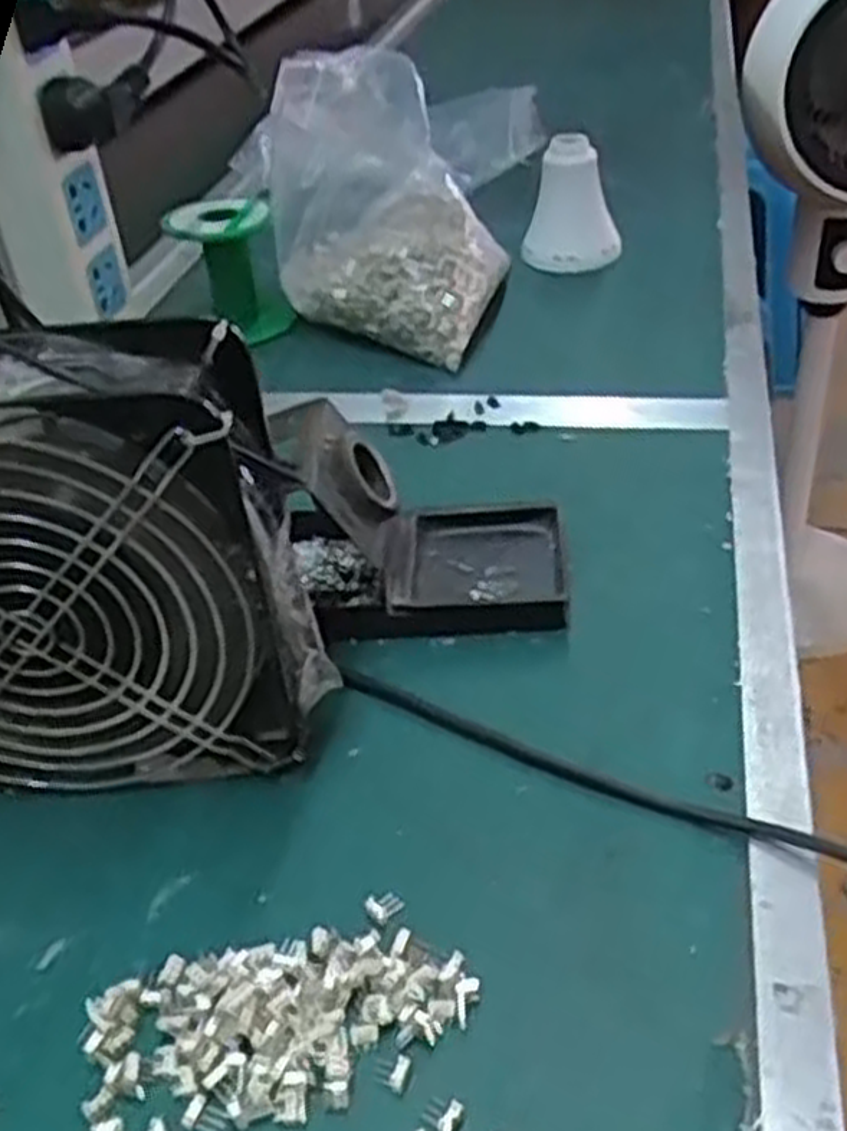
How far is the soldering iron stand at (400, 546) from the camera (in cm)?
44.8
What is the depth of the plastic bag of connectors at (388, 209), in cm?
64.5
